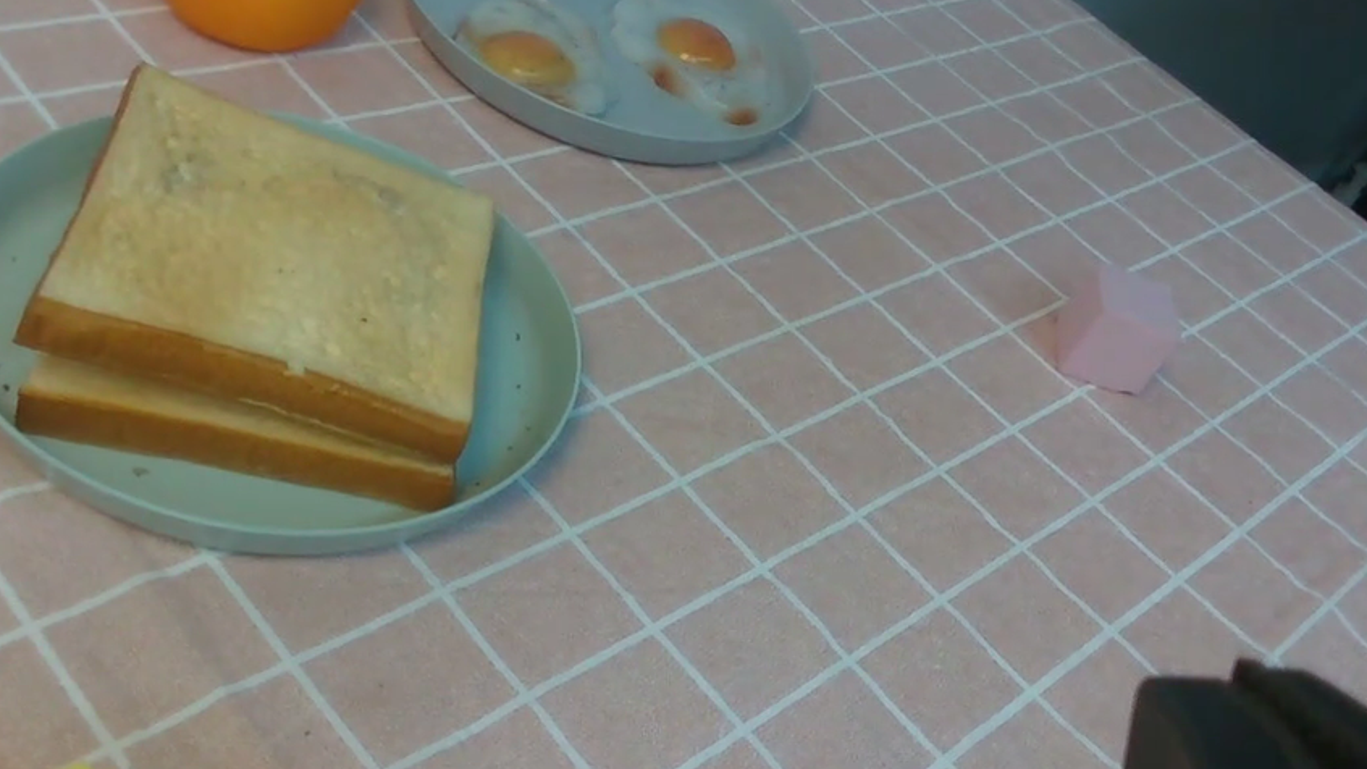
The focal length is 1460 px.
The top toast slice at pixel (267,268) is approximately 125 mm in width.
